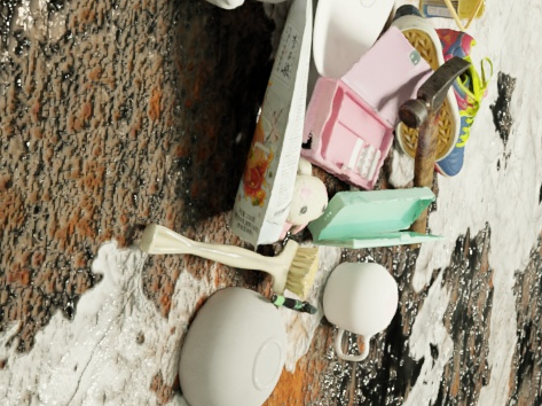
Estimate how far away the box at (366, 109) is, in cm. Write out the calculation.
Edge pixels: (397, 29), (327, 170)
True size parallel to the image plane ≈ 18.3 cm
Size in the image = √((397 − 327)² + (170 − 29)²) = 157 px
Focal length ≈ 1050 px
Distance from the camera = focal length × true size / size in the image = 1050 × 18.3 / 157 = 122.4 cm
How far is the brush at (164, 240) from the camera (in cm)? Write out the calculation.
Edge pixels: (141, 233), (316, 274)
True size parallel to the image plane ≈ 17.9 cm
Size in the image = √((316 − 141)² + (274 − 233)²) = 180 px
Distance from the camera = focal length × true size / size in the image = 1050 × 17.9 / 180 = 104.4 cm
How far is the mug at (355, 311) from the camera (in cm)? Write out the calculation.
Edge pixels: (359, 261), (359, 361)
True size parallel to the image plane ≈ 12.4 cm
Size in the image = 361 − 261 = 100 px
Distance from the camera = focal length × true size / size in the image = 1050 × 12.4 / 100 = 130.2 cm
